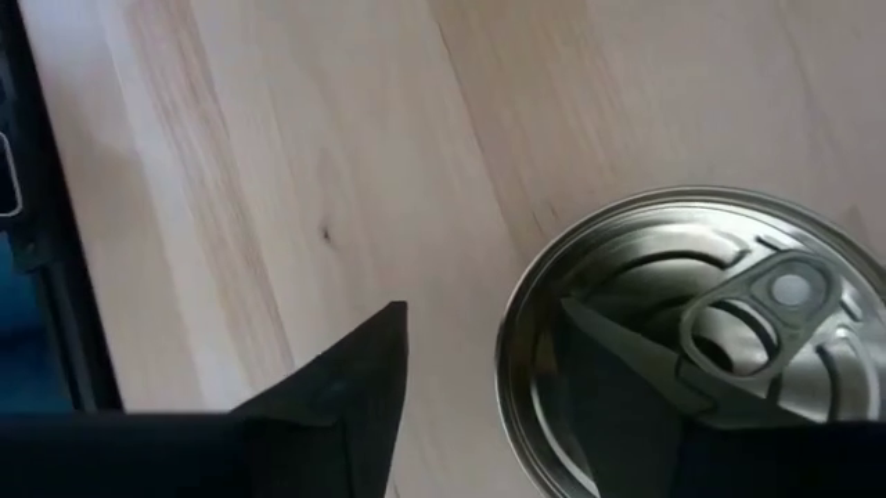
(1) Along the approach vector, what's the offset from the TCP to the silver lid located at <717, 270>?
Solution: 0.8 centimetres
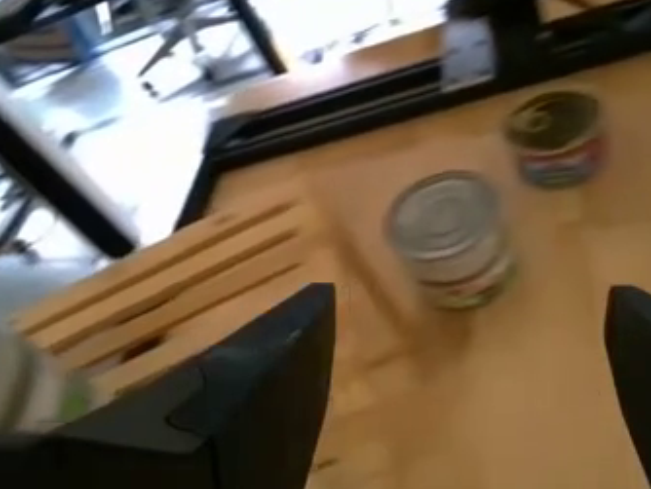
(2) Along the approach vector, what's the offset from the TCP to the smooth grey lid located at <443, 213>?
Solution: 32.5 centimetres
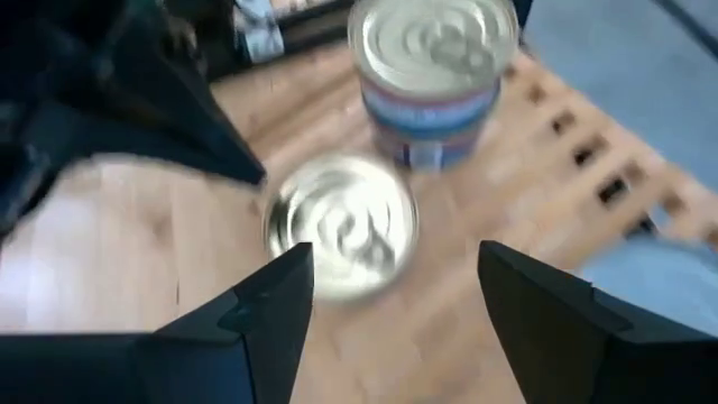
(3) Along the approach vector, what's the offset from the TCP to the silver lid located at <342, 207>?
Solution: 9.0 centimetres
